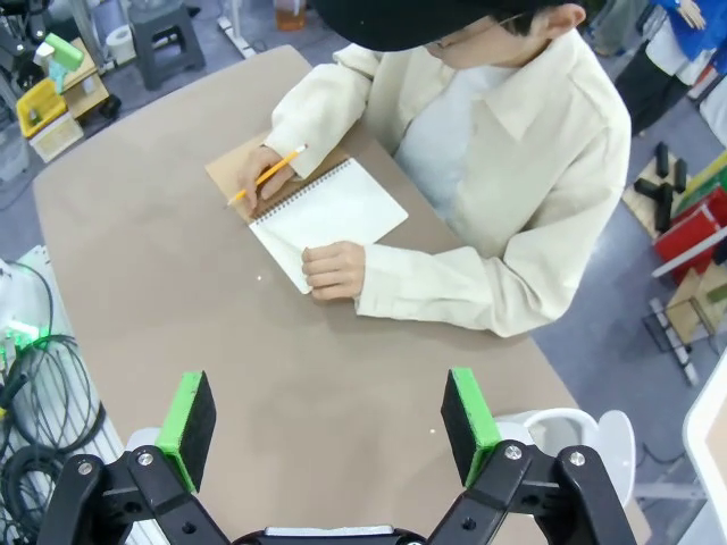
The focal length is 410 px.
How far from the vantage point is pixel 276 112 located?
63.8 cm

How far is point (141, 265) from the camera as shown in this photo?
56.8cm

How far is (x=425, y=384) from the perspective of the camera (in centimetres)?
56.0

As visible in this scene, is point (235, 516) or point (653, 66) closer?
point (235, 516)

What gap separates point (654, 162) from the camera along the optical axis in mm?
1982

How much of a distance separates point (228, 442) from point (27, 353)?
1.586 feet

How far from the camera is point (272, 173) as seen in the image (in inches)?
22.95

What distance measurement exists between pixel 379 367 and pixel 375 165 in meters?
0.332

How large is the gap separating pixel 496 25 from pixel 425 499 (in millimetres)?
554

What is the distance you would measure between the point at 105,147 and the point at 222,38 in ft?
5.522

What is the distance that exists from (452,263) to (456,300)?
5.7 cm

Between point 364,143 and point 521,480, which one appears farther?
point 364,143

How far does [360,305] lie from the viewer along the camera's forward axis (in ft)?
1.759

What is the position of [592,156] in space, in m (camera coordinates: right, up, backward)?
(0.272, 0.149, -0.423)

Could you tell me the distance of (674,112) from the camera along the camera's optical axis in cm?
227.8

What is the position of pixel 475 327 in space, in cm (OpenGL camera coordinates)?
(15.7, -6.5, -56.4)

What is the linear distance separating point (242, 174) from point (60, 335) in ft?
1.541

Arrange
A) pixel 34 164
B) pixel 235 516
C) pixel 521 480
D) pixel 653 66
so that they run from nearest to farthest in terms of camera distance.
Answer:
pixel 521 480
pixel 235 516
pixel 653 66
pixel 34 164

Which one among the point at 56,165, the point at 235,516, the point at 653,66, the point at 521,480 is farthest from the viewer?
the point at 653,66

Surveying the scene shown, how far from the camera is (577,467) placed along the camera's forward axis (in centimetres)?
9.1

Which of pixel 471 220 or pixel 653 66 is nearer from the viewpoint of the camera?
pixel 471 220

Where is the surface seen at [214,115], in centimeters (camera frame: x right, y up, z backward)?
(-27.2, 30.3, -67.5)

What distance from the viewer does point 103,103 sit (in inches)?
61.83
